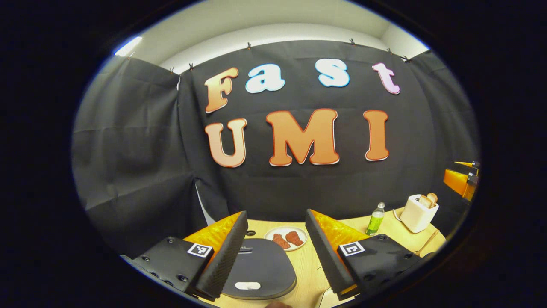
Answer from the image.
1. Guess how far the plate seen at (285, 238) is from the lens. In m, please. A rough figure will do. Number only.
0.55
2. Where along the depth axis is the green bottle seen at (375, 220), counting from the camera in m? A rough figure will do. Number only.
0.42
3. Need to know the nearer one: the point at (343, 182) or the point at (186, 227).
point at (343, 182)
